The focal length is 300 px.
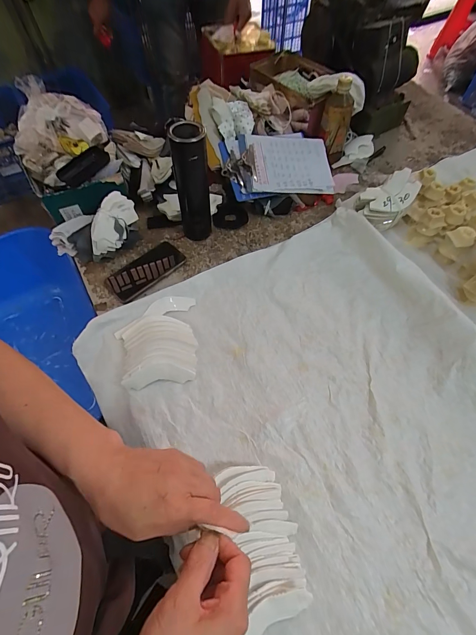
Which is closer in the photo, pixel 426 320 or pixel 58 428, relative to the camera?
pixel 58 428

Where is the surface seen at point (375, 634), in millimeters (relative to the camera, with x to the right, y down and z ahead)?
(166, 384, 369)

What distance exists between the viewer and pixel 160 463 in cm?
27.2

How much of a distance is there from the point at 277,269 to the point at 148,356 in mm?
311

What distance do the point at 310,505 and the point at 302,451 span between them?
0.233ft

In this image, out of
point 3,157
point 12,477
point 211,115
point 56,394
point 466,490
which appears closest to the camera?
point 12,477

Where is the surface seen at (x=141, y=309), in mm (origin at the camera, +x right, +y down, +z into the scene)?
(-184, -15, 581)

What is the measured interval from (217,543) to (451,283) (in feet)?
2.200

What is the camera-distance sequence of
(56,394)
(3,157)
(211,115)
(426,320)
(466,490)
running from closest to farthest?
(56,394), (466,490), (426,320), (211,115), (3,157)

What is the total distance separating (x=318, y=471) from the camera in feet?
1.502

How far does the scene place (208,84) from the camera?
73.9 cm

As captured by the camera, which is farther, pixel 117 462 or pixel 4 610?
pixel 117 462

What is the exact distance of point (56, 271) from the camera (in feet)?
2.785

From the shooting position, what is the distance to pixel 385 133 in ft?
2.976

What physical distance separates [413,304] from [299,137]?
512 mm

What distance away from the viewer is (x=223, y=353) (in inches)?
21.71

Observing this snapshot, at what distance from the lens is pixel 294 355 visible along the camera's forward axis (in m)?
0.552

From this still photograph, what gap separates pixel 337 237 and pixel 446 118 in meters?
0.685

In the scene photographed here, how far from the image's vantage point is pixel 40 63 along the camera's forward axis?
1640mm

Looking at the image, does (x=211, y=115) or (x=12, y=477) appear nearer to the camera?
(x=12, y=477)

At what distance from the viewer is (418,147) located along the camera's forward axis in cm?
88.3

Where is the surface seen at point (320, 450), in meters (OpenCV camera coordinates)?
(0.128, 0.206, 0.472)

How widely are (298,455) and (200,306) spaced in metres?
0.315
